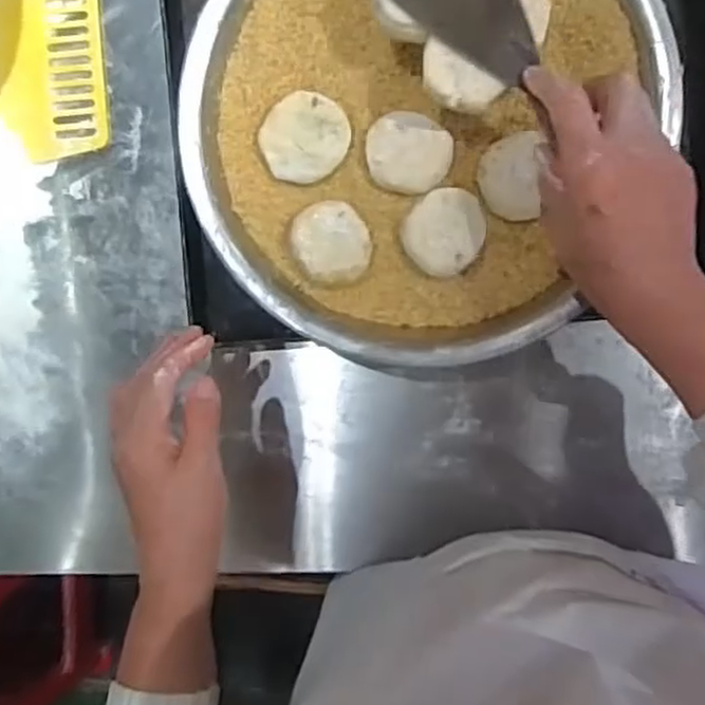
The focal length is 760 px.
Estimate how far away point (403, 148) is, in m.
0.519
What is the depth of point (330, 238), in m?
0.533
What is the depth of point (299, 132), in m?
0.530
